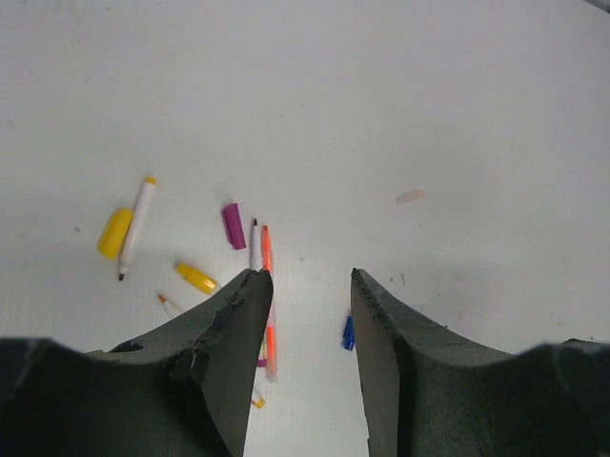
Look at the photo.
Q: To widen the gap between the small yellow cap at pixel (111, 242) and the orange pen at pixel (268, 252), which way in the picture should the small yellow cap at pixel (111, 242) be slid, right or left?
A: left
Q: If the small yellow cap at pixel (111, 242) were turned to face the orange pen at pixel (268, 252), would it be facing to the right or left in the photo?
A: right
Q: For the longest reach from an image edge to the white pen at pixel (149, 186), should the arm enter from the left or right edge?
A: right
